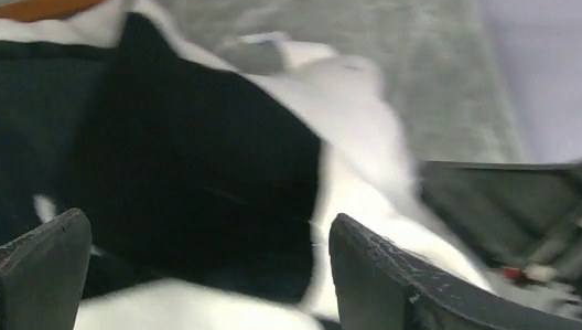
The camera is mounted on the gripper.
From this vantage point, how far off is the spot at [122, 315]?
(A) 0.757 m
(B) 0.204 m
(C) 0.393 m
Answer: (B) 0.204 m
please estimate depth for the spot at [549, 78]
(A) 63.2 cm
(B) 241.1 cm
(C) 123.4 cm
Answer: (A) 63.2 cm
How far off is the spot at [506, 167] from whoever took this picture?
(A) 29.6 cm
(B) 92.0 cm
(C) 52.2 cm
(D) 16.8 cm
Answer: (A) 29.6 cm
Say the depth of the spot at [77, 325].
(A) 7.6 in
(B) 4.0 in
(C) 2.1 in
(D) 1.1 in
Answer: (A) 7.6 in
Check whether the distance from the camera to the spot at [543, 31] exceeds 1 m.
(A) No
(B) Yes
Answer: (A) No
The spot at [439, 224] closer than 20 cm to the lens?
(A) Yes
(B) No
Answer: (B) No
